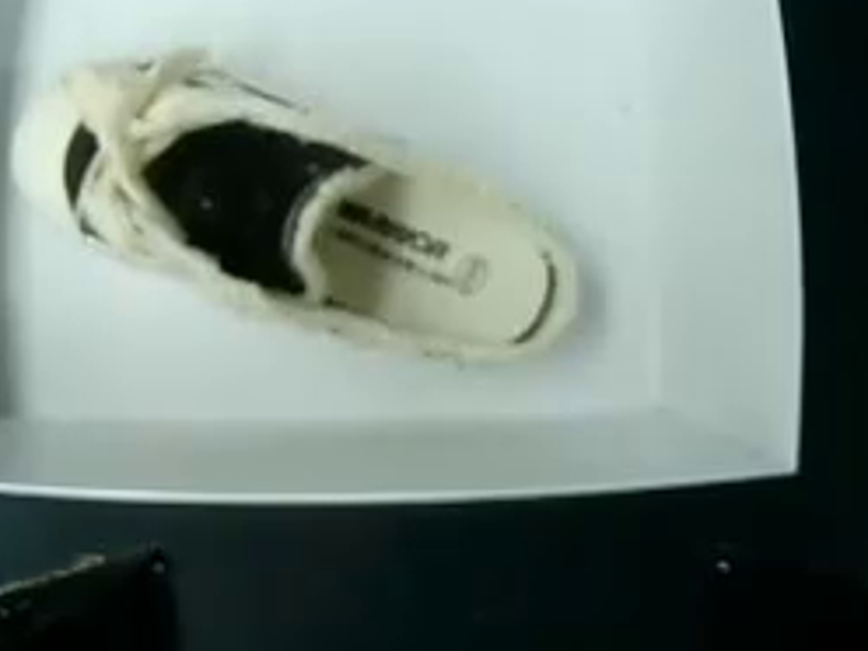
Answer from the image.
- Imagine arms parked at each side of the frame. Which arm, right or left, would need to stretch more to reach the shoe?
a: left b: right
- b: right
- Suppose someone pokes the shoe so it slides left in the picture; does it go away from the centre or toward the centre of the frame?
a: away from the centre b: toward the centre
- a: away from the centre
